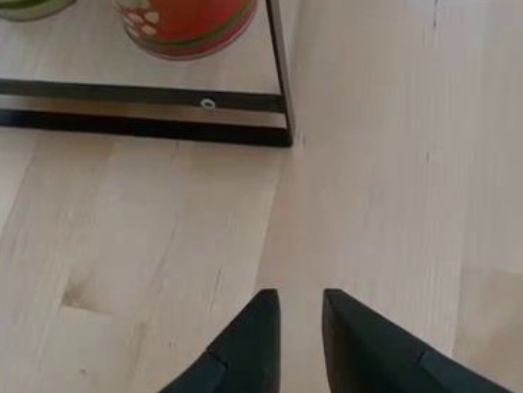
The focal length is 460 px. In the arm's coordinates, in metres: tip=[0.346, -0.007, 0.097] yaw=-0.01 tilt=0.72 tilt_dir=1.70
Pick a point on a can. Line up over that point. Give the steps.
Can: pixel (185, 16)
Going straight down, the gripper lands at: (314, 360)
Error right in the picture ≈ -0.046 m
Error up in the picture ≈ 0.131 m
Picture right, in the arm's axes = (cos(yaw), sin(yaw)) = (cos(-0.01), sin(-0.01)) = (1.000, -0.010)
Picture up, in the arm's axes = (-sin(yaw), cos(yaw)) = (0.010, 1.000)
Move = error right × picture right + error up × picture up = -0.046 × (1.000, -0.010) + 0.131 × (0.010, 1.000) = (-0.045, 0.131) m
New position = tip + move = (0.346, -0.007) + (-0.045, 0.131) = (0.301, 0.124) m
Distance to move = √((-0.045)² + 0.131²) = 0.139 m
Lined up before the move (within 0.02 m)? 0.139 ≥ 0.02, so no
